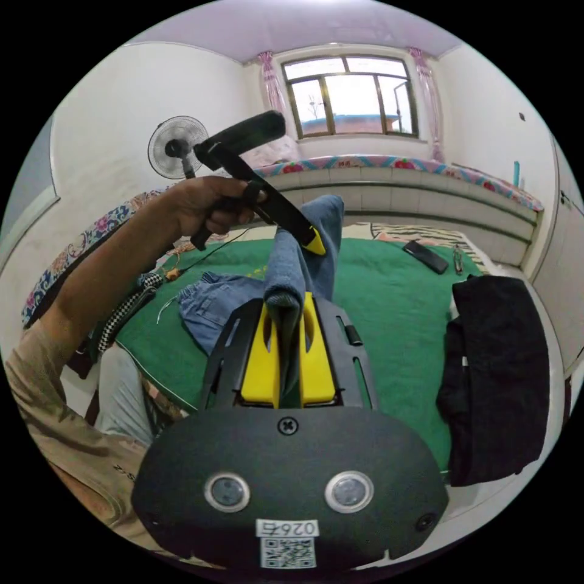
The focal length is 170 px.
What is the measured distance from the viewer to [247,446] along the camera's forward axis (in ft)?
0.126

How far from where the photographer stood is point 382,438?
0.039 meters

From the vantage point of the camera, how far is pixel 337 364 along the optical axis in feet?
0.231

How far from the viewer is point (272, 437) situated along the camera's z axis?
0.041m

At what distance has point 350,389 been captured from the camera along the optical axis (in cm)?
6.0

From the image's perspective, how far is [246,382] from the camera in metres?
0.064

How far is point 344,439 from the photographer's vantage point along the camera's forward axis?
0.040 m

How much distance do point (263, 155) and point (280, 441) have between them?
2.618 m

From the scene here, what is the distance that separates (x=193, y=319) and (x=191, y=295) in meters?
0.120

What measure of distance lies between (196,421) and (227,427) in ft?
0.038

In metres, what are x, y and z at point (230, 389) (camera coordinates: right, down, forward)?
(-0.026, 0.038, 0.061)

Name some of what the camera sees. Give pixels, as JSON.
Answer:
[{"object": "dark garment", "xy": [496, 370]}, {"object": "jeans", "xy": [300, 262]}, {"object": "window", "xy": [350, 98]}, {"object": "standing fan", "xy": [176, 146]}]

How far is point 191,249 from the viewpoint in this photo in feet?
3.608

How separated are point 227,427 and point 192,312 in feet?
1.866

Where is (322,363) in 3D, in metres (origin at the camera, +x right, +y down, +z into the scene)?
(0.013, 0.030, 0.072)
